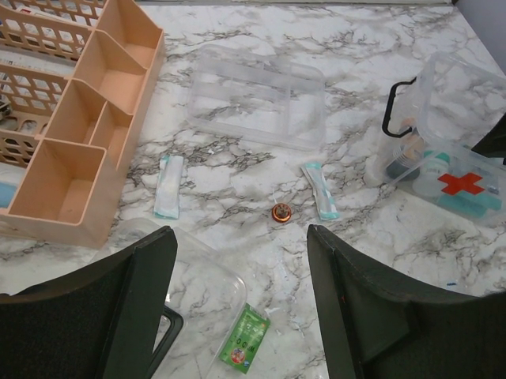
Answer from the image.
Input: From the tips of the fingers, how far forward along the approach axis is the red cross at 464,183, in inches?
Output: 7.5 inches
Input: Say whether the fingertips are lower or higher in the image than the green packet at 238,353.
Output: Higher
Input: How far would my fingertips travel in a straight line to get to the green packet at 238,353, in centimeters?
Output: 22.5 centimeters
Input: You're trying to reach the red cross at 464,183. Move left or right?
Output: Right
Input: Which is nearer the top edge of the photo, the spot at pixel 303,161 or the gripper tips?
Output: The spot at pixel 303,161
